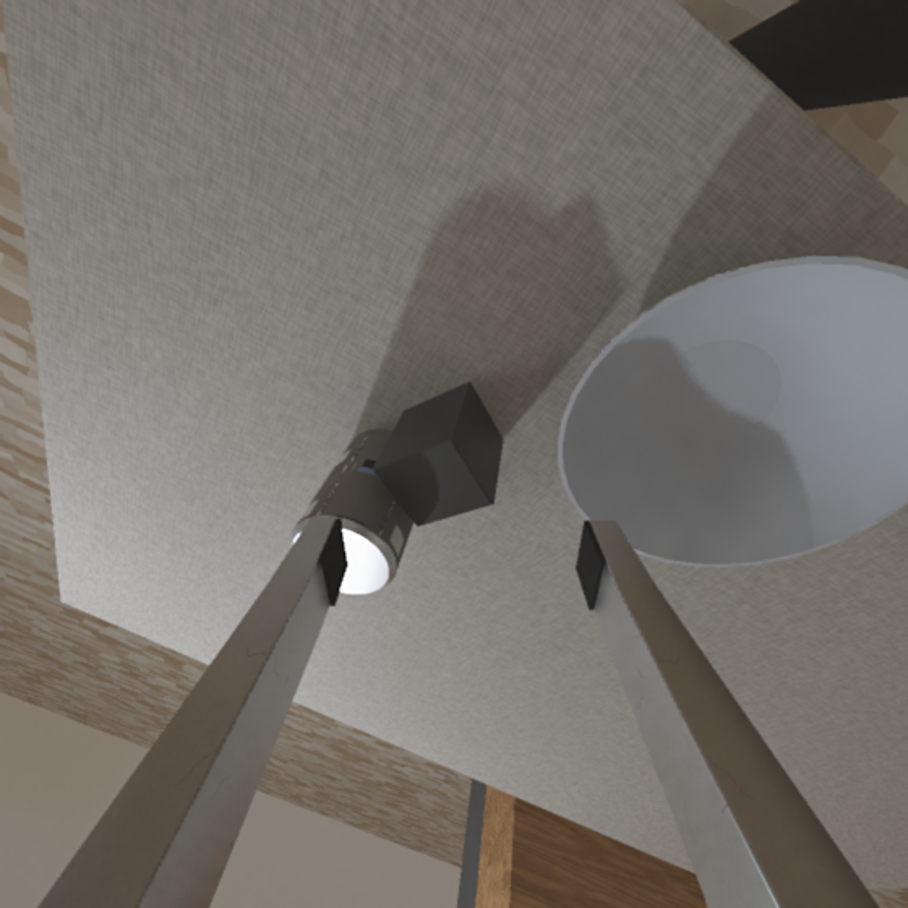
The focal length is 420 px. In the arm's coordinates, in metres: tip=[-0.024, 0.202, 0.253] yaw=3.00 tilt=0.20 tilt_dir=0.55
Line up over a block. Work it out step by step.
Block: pixel (443, 458)
Where the gripper would land: (509, 320)
Offset right in the image: about -0.030 m
Offset up in the image: about -0.059 m
Image right, in the arm's axes = (cos(yaw), sin(yaw)) = (cos(3.00), sin(3.00)) = (-0.990, 0.141)
Image up, in the arm's axes = (-sin(yaw), cos(yaw)) = (-0.141, -0.990)
Move = offset right * image right + offset up * image up = -0.030 * (-0.990, 0.141) + (-0.059) * (-0.141, -0.990) = (0.038, 0.054) m
New position = tip + move = (-0.024, 0.202) + (0.038, 0.054) = (0.014, 0.256) m
Length of the move = sqrt(0.038^2 + 0.054^2) = 0.066 m
Lined up to begin with (within 0.02 m)? 0.066 >= 0.02, so no
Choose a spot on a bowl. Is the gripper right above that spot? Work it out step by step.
Bowl: pixel (748, 414)
Where the gripper would land: (509, 320)
Offset right in the image: about 0.162 m
Offset up in the image: about -0.053 m
Image right, in the arm's axes = (cos(yaw), sin(yaw)) = (cos(3.00), sin(3.00)) = (-0.990, 0.141)
Image up, in the arm's axes = (-sin(yaw), cos(yaw)) = (-0.141, -0.990)
Move = offset right * image right + offset up * image up = 0.162 * (-0.990, 0.141) + (-0.053) * (-0.141, -0.990) = (-0.153, 0.075) m
New position = tip + move = (-0.024, 0.202) + (-0.153, 0.075) = (-0.177, 0.277) m
Length of the move = sqrt((-0.153)^2 + 0.075^2) = 0.170 m
Lined up (within 0.02 m)? 0.170 >= 0.02, so no
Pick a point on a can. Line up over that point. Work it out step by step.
Can: pixel (362, 514)
Where the gripper would land: (509, 320)
Offset right in the image: about -0.078 m
Offset up in the image: about -0.095 m
Image right, in the arm's axes = (cos(yaw), sin(yaw)) = (cos(3.00), sin(3.00)) = (-0.990, 0.141)
Image up, in the arm's axes = (-sin(yaw), cos(yaw)) = (-0.141, -0.990)
Move = offset right * image right + offset up * image up = -0.078 * (-0.990, 0.141) + (-0.095) * (-0.141, -0.990) = (0.091, 0.083) m
New position = tip + move = (-0.024, 0.202) + (0.091, 0.083) = (0.067, 0.285) m
Length of the move = sqrt(0.091^2 + 0.083^2) = 0.123 m
Lined up to begin with (within 0.02 m)? 0.123 >= 0.02, so no
